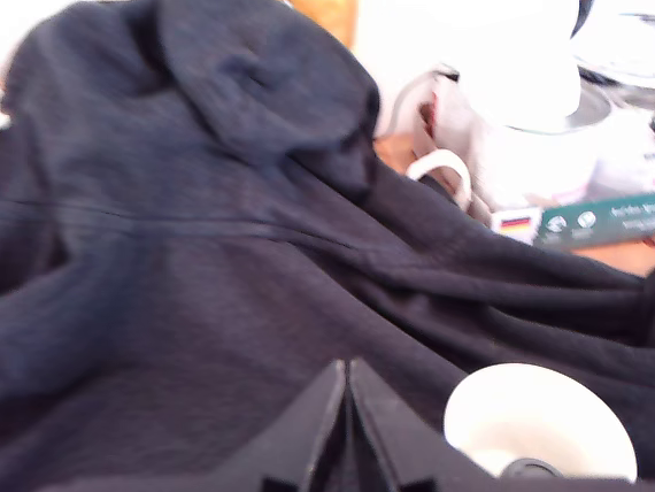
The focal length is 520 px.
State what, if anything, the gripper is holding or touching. The gripper doesn't appear to be holding anything, though its dark fingers are over the dark fabric and it's unclear whether they touch it.
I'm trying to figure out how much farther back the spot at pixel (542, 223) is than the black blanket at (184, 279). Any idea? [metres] 0.070
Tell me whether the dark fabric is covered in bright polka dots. No, the dark fabric looks plain.
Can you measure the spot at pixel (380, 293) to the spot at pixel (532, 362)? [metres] 0.117
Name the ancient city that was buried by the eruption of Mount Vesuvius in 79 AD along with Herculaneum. Pompeii
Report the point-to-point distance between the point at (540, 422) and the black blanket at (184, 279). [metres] 0.249
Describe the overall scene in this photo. A dark, hooded-looking garment is spread across most of the view, with a round cream-colored object resting at the lower right. Behind it, on an orange-brown surface, are white containers, a white loop-shaped handle and a green box with a small flag in black, red and gold. The background is brightly lit and partly washed out.
